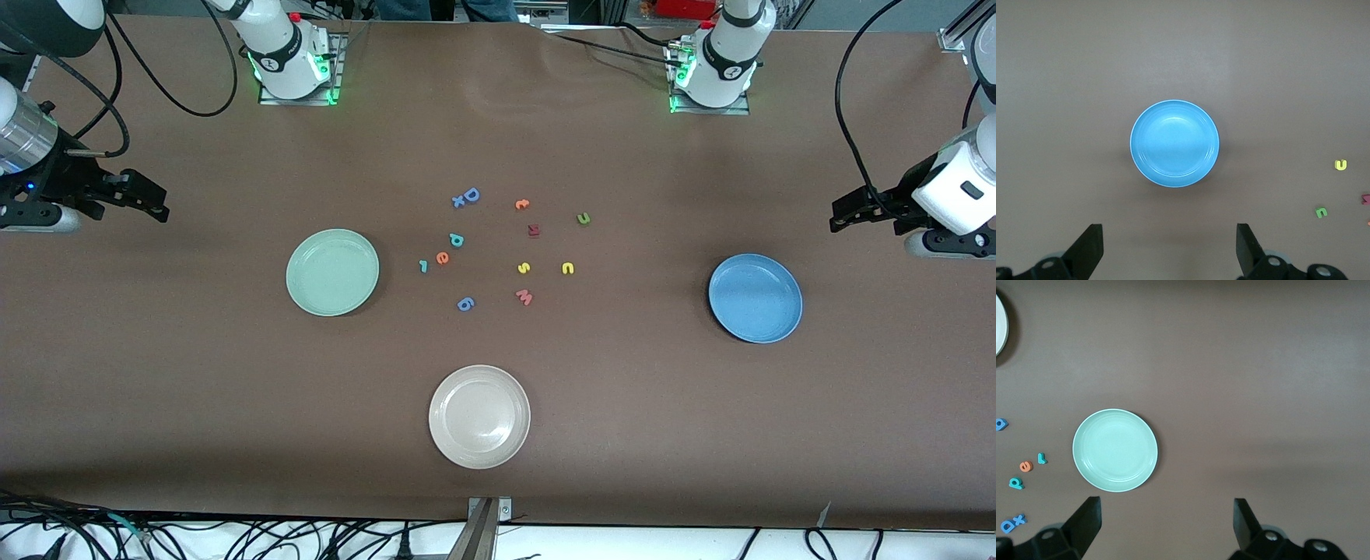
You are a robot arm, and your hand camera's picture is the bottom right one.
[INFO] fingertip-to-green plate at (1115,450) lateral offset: Left 15.2 centimetres.
